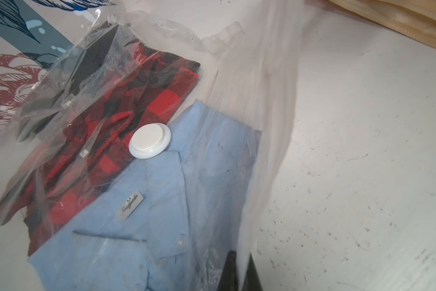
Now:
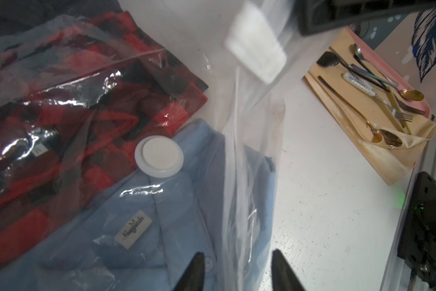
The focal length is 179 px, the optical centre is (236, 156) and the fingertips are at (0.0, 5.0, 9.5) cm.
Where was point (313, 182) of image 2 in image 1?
[336, 140]
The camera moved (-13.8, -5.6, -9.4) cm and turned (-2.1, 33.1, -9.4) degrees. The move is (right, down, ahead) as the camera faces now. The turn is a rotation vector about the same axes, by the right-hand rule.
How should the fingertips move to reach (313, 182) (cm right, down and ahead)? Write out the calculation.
Same point in image 1: (336, 140)
Lens distortion: small
With the camera's turn undone = (336, 140) rotated by (2.1, -33.1, 9.4) degrees = (226, 142)
Disparity in x = 226 - 313 = -87 px
Pixels from centre = 226 - 236 = -10 px
Depth = (focal length * move right - pixels from centre * move ahead) / disparity = (179 * (-13.8) - (-10) * (-9.4)) / (-87) = (-2470.2 - 94) / (-87) = -2564.2 / (-87) = 29.5 cm
Right of the camera ≈ 12.6 cm
Down from the camera ≈ 4.0 cm
From the fingertips = (right, down, depth) - fingertips = (12.6, 4.0, 29.5) - (0.0, 5.0, 9.5) = (12.6, -1.0, 20.0) cm
Between the fingers? no
